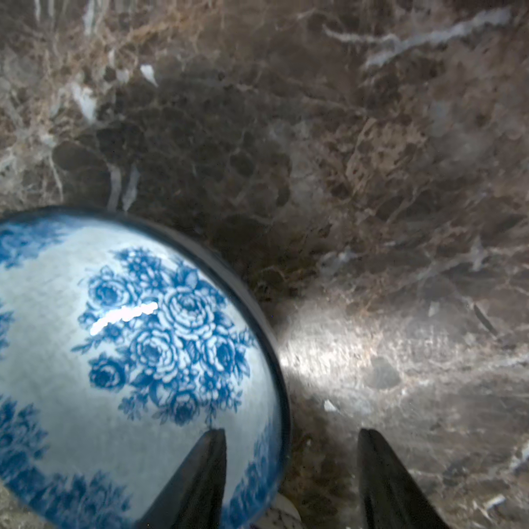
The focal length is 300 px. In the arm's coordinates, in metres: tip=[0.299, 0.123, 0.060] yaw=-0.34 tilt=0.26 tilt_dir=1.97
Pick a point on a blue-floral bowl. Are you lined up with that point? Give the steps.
Blue-floral bowl: at (104, 342)
Spot straight below the gripper: (289, 441)
Offset right in the image ≈ -0.091 m
Offset up in the image ≈ 0.009 m
Image right, in the arm's axes = (cos(yaw), sin(yaw)) = (cos(-0.34), sin(-0.34)) = (0.943, -0.333)
Image up, in the arm's axes = (-sin(yaw), cos(yaw)) = (0.333, 0.943)
Move = offset right * image right + offset up * image up = -0.091 * (0.943, -0.333) + 0.009 * (0.333, 0.943) = (-0.083, 0.039) m
New position = tip + move = (0.299, 0.123) + (-0.083, 0.039) = (0.216, 0.162) m
Length of the move = sqrt((-0.083)^2 + 0.039^2) = 0.092 m
Lined up (within 0.02 m)? 0.092 >= 0.02, so no
